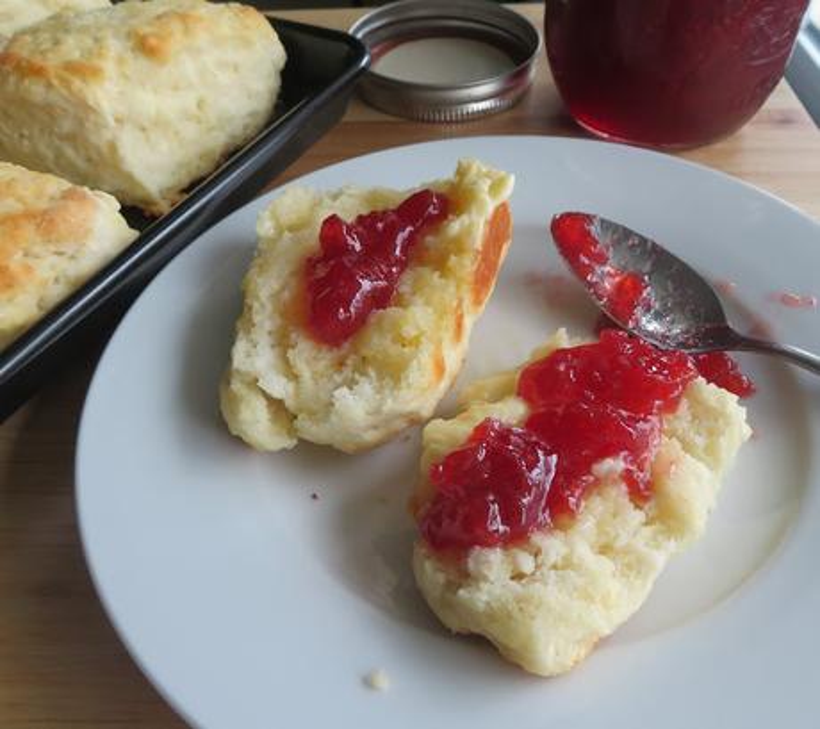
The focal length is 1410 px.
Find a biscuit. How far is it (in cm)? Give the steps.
Location: (580, 553)
Edges: (444, 624), (744, 417)
Span in pixels = sqrt((744 - 444)**2 + (624 - 417)**2) = 364 px
Physical span ~ 7.6 cm
Depth = focal length * physical span / span in pixels = 1410 * 7.6 / 364 = 29.4 cm
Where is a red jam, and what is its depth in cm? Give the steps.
Location: (564, 441)
Edges: (425, 537), (724, 355)
Span in pixels = sqrt((724 - 425)**2 + (537 - 355)**2) = 350 px
Physical span ~ 7.6 cm
Depth = focal length * physical span / span in pixels = 1410 * 7.6 / 350 = 30.6 cm
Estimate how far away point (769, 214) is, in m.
0.377
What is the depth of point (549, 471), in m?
0.302
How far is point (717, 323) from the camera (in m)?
0.357
